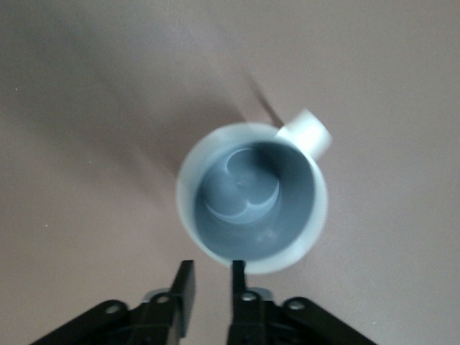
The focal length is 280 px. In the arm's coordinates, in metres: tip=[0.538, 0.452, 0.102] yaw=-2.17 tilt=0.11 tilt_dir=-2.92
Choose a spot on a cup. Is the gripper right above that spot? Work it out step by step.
Cup: at (251, 193)
Spot straight below the gripper: (210, 221)
Error right in the image ~ 0.038 m
Error up in the image ~ 0.022 m
Image right, in the arm's axes = (cos(yaw), sin(yaw)) = (cos(-2.17), sin(-2.17)) = (-0.564, -0.826)
Image up, in the arm's axes = (-sin(yaw), cos(yaw)) = (0.826, -0.564)
Move = error right * image right + error up * image up = 0.038 * (-0.564, -0.826) + 0.022 * (0.826, -0.564) = (-0.003, -0.044) m
Goal = tip + move = (0.538, 0.452) + (-0.003, -0.044) = (0.535, 0.408) m
Length of the move = sqrt((-0.003)**2 + (-0.044)**2) = 0.044 m
Lined up (within 0.02 m)? 0.044 >= 0.02, so no
